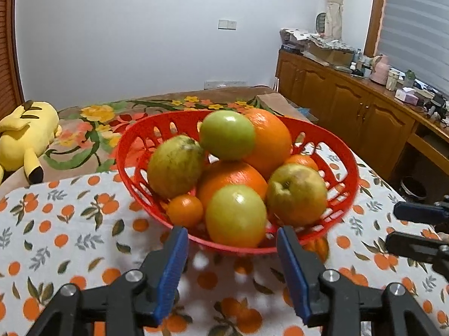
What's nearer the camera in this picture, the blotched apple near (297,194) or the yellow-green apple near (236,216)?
yellow-green apple
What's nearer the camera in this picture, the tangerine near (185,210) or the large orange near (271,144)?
tangerine
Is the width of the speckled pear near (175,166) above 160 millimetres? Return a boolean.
false
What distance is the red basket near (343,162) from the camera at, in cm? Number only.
24.6
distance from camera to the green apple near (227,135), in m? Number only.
0.219
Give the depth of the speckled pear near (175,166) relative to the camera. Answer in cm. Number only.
21.0
